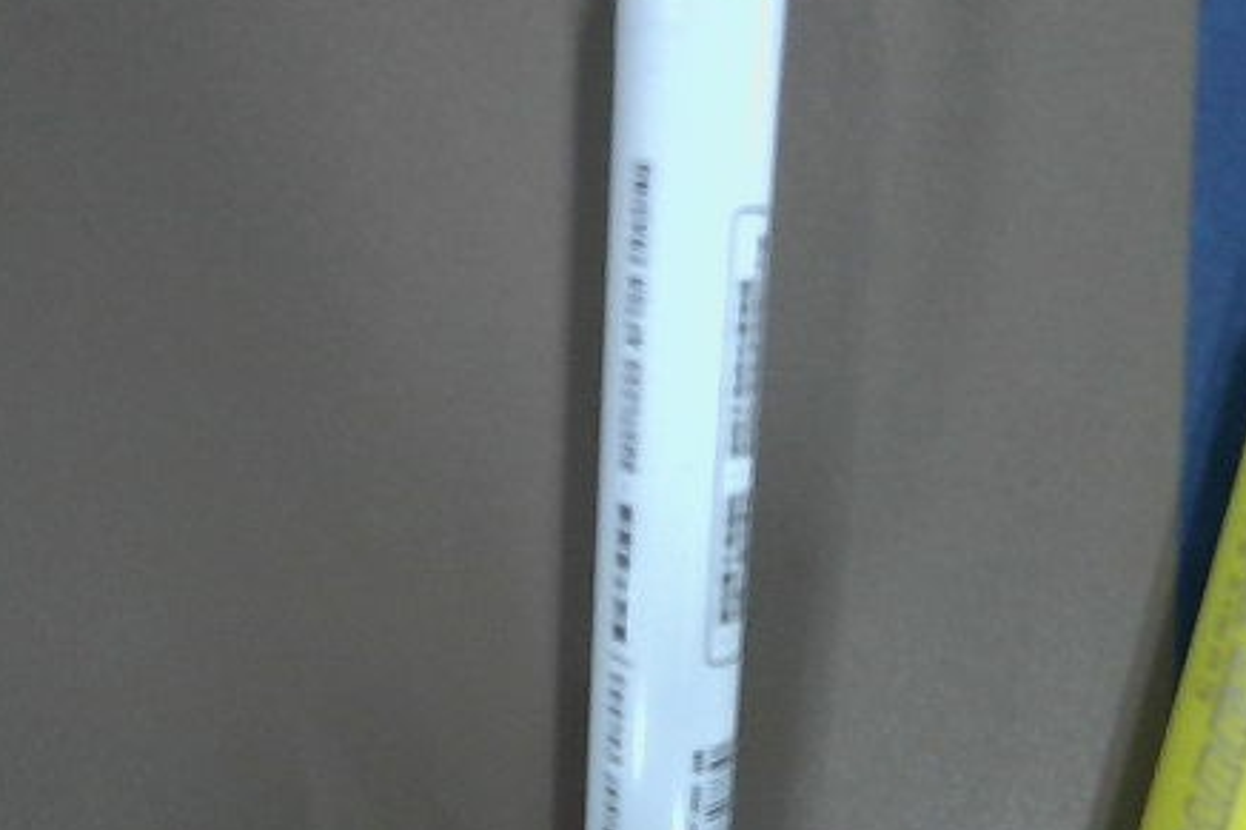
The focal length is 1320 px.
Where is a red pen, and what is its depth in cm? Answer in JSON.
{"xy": [677, 511], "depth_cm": 12.9}
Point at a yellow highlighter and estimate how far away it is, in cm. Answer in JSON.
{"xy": [1233, 768], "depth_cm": 13.7}
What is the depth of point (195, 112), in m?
0.134
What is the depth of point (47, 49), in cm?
13.2
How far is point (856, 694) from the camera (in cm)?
14.8
